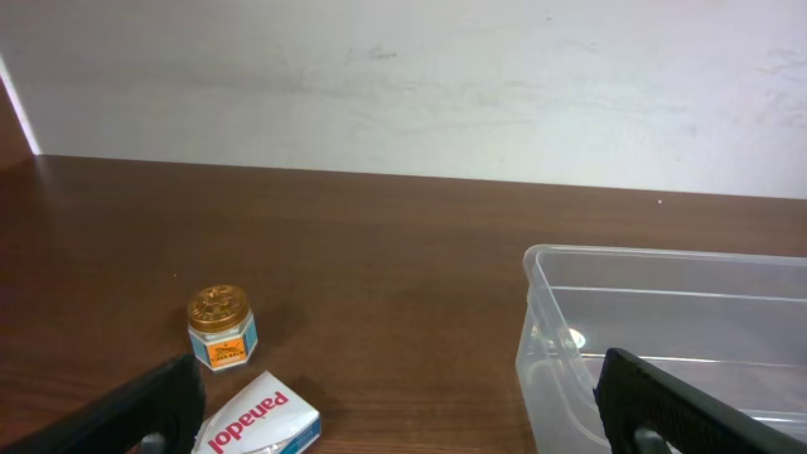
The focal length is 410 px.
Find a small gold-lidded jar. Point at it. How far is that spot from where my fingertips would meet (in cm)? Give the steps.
Where the fingertips would meet: pixel (400, 373), depth ≈ 9.5 cm
Small gold-lidded jar: pixel (223, 329), depth ≈ 27.2 cm
Ahead = object depth − fingertip depth = 27.2 − 9.5 = 17.7 cm
Right of the fingertips ≈ -12.0 cm
Down from the fingertips ≈ 3.4 cm
Distance = √(ahead² + right² + down²) = √(17.7² + (-12.0)² + 3.4²) = 21.7 cm
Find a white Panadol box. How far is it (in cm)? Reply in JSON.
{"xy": [259, 416], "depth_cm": 22.9}
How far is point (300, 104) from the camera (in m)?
0.581
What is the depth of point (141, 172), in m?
0.578
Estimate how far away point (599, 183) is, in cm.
64.1
